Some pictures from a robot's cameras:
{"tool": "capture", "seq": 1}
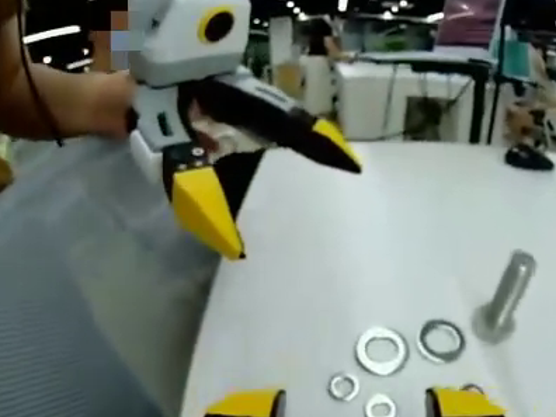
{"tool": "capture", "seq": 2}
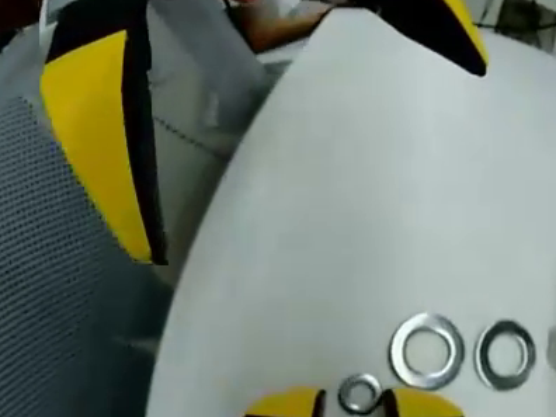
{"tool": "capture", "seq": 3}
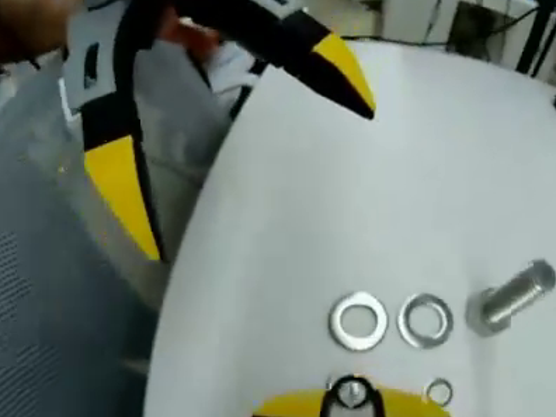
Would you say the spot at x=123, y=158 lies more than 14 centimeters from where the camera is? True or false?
false
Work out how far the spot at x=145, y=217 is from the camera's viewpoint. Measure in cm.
Looks like 10.1 centimeters.
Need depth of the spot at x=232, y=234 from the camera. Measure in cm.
21.4 centimeters, roughly.
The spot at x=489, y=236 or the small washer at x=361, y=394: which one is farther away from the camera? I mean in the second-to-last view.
That would be the spot at x=489, y=236.
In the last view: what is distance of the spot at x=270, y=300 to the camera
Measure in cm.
Its depth is about 17.9 centimeters.
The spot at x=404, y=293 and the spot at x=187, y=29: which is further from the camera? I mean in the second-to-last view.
That would be the spot at x=187, y=29.
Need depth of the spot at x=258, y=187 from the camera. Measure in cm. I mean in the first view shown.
That's 40.7 centimeters.
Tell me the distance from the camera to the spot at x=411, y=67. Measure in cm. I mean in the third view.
I'd estimate 33.5 centimeters.
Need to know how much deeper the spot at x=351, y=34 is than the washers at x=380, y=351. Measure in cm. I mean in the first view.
404.1 centimeters farther.
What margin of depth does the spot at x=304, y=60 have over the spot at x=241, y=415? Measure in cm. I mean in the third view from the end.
The spot at x=304, y=60 is farther by 378.6 centimeters.
